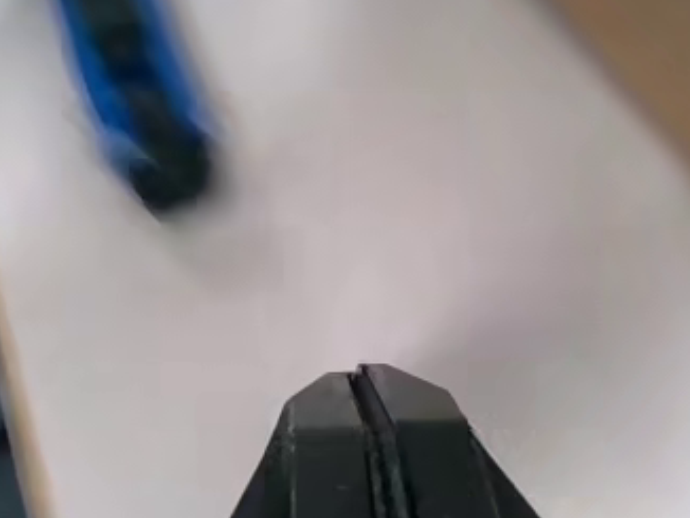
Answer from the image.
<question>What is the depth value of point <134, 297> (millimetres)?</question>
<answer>approximately 122 mm</answer>
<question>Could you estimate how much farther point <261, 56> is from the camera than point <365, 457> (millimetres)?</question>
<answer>approximately 74 mm</answer>
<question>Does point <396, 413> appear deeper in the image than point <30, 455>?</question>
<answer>no</answer>
